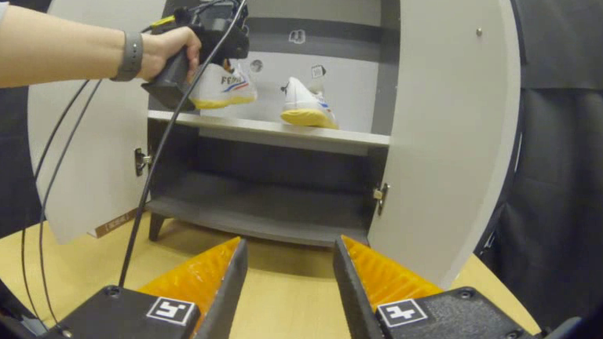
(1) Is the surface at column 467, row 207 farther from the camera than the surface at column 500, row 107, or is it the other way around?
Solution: The surface at column 467, row 207.
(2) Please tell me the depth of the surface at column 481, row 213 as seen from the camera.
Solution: 14.8cm.
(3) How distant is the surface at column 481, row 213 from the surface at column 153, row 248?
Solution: 58.3cm.
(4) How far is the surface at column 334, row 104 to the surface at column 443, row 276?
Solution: 56.0cm.
